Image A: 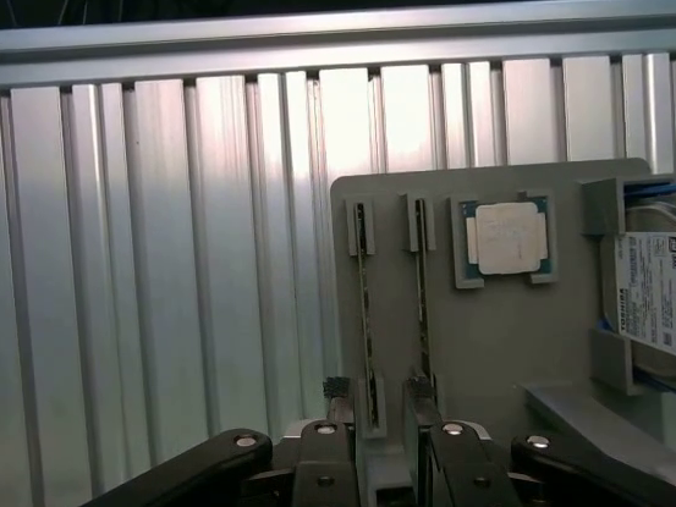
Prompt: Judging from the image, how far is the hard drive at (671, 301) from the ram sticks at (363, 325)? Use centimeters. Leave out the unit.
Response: 16.7

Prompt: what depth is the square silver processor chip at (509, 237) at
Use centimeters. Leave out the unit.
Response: 29.2

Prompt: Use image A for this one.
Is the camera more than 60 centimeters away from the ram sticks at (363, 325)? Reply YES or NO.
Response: NO

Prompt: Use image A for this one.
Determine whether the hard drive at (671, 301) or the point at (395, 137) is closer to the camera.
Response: hard drive at (671, 301)

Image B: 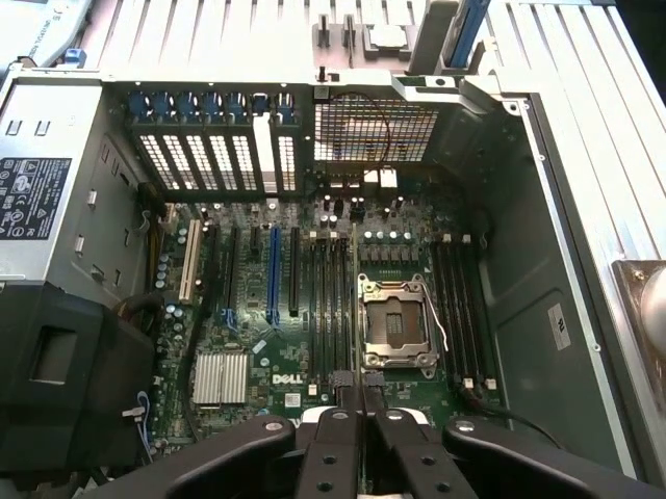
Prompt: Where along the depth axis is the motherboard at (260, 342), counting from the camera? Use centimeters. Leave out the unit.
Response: 38.1

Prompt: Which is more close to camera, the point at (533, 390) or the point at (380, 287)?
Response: point at (533, 390)

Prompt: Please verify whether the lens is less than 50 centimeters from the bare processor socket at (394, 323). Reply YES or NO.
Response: YES

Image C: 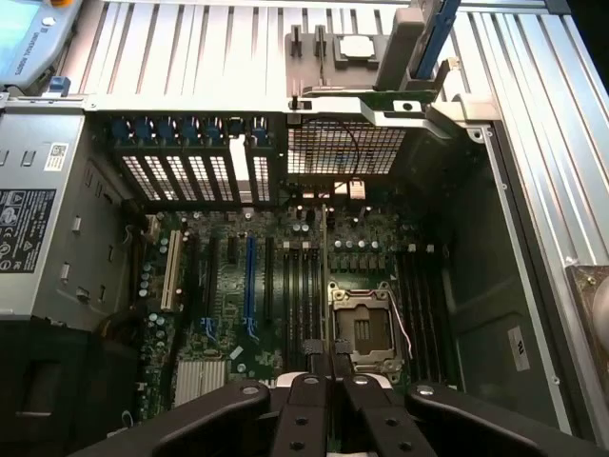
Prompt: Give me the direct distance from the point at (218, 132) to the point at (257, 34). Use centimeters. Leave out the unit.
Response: 33.9

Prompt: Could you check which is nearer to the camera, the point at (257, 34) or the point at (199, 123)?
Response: point at (199, 123)

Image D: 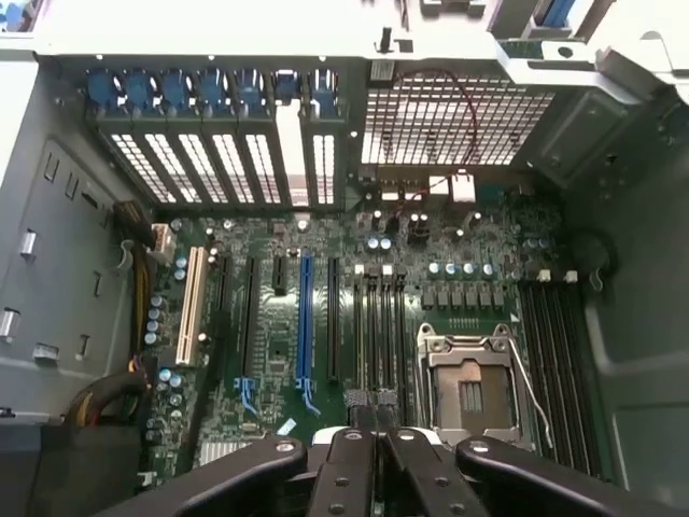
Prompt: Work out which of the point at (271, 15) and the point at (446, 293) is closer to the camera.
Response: point at (446, 293)

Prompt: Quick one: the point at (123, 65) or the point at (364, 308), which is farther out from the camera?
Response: point at (364, 308)

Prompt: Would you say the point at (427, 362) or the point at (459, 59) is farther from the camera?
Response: point at (427, 362)

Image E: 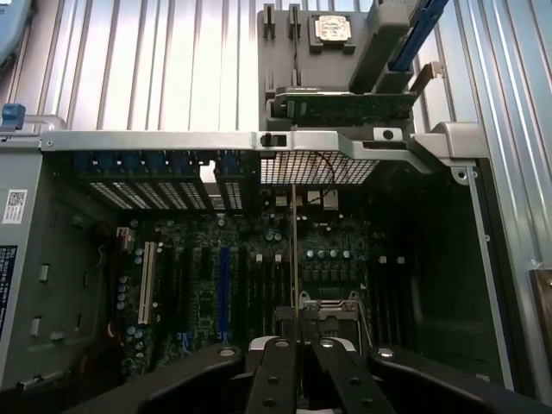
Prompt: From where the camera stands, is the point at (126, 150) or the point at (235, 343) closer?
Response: point at (126, 150)

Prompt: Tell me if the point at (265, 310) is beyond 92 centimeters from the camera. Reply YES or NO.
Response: NO

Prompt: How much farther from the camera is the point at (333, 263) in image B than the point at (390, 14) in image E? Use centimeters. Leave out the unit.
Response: 8.6

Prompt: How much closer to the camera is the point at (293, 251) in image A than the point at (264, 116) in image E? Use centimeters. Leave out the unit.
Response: 12.9

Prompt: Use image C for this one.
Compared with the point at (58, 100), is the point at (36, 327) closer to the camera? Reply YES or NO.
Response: YES

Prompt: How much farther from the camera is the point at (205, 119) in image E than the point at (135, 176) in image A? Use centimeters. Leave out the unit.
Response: 13.7

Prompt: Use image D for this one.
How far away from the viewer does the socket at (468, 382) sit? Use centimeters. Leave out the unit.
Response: 29.6

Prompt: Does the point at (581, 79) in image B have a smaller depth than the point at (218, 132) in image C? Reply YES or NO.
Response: NO

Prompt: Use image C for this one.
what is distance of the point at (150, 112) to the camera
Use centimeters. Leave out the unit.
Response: 31.8

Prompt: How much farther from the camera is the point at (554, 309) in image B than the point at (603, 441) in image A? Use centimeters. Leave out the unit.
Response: 6.8

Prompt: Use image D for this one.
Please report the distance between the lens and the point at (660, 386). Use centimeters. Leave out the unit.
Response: 24.6

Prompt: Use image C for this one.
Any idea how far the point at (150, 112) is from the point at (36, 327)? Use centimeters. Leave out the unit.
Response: 18.7

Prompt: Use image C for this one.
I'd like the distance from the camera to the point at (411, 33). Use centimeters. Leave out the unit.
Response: 40.5

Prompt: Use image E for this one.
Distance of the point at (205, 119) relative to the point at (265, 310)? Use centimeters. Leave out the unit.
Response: 25.8

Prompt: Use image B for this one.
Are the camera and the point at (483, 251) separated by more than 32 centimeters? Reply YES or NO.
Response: YES

